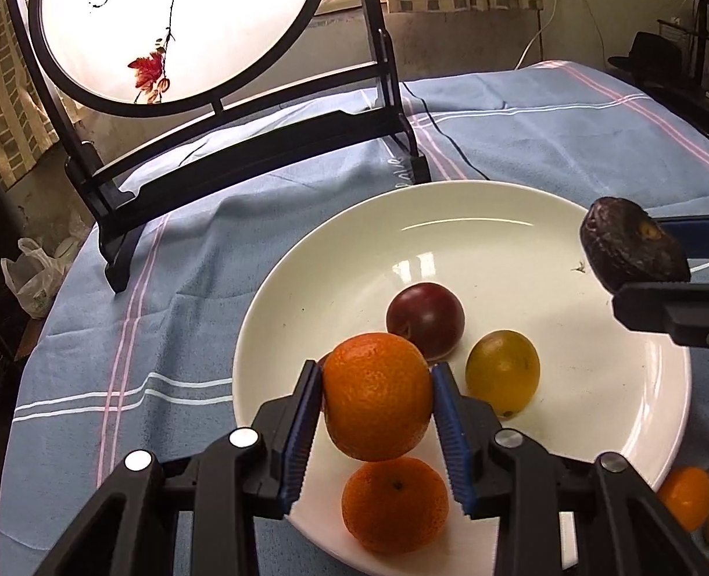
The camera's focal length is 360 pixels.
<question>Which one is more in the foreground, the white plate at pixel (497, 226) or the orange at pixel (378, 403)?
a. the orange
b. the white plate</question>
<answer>a</answer>
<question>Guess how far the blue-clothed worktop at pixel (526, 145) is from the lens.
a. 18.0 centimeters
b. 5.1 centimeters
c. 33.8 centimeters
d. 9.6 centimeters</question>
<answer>c</answer>
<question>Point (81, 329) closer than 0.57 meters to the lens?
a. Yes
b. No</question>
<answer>a</answer>
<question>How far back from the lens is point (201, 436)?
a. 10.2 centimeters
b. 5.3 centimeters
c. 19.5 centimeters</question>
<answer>c</answer>
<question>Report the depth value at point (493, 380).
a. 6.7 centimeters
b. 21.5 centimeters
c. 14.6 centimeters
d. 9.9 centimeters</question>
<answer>c</answer>
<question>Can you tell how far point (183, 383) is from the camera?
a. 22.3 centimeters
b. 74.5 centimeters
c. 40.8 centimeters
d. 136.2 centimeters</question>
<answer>a</answer>
